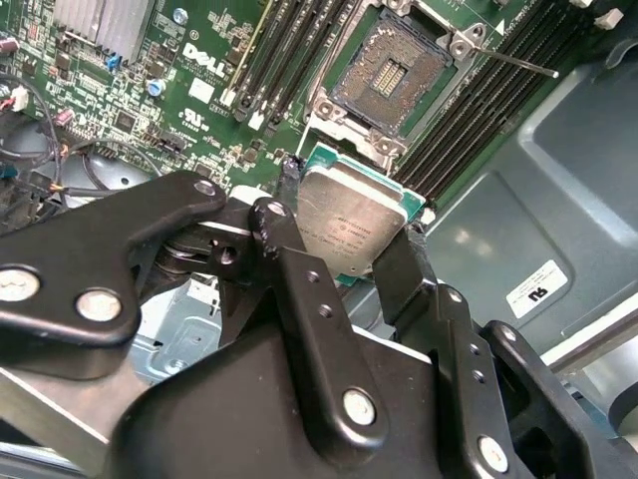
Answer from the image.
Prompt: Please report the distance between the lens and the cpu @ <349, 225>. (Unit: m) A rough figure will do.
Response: about 0.15 m

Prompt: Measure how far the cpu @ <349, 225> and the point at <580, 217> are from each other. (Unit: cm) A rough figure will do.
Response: about 12 cm

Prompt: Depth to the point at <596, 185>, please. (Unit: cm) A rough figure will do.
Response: about 19 cm

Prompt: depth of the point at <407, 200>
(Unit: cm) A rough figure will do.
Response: about 15 cm

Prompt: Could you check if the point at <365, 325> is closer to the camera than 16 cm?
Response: no

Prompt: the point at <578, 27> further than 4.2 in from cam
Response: yes

